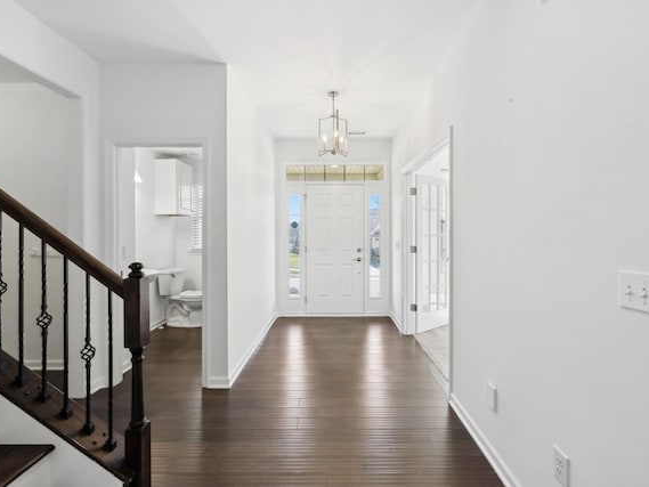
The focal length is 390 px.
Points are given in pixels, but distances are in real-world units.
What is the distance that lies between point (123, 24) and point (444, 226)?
13.8 feet

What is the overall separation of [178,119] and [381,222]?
11.3ft

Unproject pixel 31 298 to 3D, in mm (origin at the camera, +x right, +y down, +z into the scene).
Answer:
(-2558, 478, 3505)

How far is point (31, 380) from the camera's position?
1.93 metres

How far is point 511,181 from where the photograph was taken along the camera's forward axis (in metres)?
1.96

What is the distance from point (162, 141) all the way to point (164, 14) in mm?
1022

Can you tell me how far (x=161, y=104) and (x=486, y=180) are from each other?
2.63 metres

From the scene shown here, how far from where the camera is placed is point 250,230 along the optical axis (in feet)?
13.7

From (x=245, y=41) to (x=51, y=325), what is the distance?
9.56 feet

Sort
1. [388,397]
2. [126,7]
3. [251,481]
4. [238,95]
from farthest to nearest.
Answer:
[238,95] > [388,397] > [126,7] > [251,481]

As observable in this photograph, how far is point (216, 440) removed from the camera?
2.45 meters

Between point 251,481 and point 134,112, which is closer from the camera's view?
point 251,481

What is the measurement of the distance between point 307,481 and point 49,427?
123cm

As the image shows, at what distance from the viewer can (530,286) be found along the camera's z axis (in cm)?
178

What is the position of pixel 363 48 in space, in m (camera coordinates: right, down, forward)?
(0.30, -1.50, 3.02)

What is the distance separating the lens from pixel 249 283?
4.08 meters

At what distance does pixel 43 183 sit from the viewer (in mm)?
3445

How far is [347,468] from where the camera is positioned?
215cm

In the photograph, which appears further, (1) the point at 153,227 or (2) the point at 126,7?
(1) the point at 153,227

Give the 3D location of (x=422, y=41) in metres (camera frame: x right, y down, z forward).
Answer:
(0.72, -1.49, 2.89)

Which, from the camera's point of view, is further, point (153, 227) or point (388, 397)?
point (153, 227)

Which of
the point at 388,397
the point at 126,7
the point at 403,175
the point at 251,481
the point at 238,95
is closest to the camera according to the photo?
the point at 251,481

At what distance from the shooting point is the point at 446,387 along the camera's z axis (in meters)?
3.22
